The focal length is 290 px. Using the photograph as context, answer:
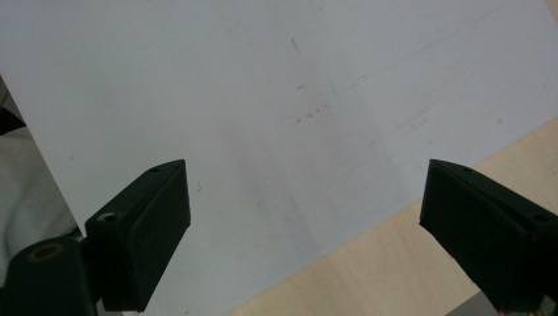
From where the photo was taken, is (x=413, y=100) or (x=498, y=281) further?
(x=413, y=100)

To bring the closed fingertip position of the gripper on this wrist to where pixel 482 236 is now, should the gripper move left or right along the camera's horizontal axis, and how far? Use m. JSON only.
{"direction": "right", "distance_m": 0.043}

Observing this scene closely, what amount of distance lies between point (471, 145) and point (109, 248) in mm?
307

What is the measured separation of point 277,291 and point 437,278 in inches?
6.02

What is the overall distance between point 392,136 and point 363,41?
0.094 meters

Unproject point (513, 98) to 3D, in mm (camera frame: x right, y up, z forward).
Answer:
(233, 59, 281)

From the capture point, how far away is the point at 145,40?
0.822 ft

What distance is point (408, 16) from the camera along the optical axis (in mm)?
277

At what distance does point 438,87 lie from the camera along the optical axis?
274 mm

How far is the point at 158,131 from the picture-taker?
0.245 metres

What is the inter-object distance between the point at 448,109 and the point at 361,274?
17.6 cm

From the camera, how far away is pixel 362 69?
0.878 feet

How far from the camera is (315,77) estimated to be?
0.262 m

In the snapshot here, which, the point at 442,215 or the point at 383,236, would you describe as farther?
the point at 383,236

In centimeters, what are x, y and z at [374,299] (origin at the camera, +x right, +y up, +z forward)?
(8.8, -13.0, 26.1)

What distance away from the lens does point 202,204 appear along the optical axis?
0.799 ft

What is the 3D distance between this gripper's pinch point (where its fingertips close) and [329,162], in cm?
14.9

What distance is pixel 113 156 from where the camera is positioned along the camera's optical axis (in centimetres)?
24.0

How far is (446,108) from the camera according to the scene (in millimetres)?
273

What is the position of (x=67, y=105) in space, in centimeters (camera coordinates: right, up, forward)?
(-17.8, 4.4, 24.0)

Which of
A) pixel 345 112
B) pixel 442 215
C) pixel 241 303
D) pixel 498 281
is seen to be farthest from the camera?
pixel 345 112

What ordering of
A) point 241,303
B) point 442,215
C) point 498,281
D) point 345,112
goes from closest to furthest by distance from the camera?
1. point 498,281
2. point 442,215
3. point 241,303
4. point 345,112

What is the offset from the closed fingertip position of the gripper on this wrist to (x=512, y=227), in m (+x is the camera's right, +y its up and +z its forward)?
(0.043, -0.009, -0.050)

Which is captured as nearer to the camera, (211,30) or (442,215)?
(442,215)

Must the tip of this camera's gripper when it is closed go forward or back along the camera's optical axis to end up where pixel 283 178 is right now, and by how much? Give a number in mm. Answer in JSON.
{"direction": "forward", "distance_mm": 140}

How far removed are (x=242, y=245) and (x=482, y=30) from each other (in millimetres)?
311

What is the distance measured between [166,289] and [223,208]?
8.0 cm
